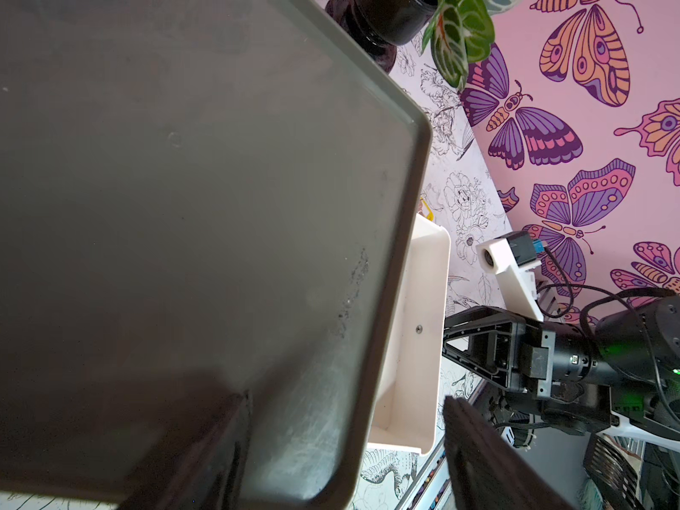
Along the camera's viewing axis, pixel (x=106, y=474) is 8.2 cm out.
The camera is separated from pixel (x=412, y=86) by 53.5 cm.
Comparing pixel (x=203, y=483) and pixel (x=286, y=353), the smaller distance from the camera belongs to pixel (x=203, y=483).
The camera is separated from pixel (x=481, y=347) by 30.2 cm.
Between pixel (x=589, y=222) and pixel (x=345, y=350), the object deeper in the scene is pixel (x=589, y=222).
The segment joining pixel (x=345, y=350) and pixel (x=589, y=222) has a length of 69.6 cm.
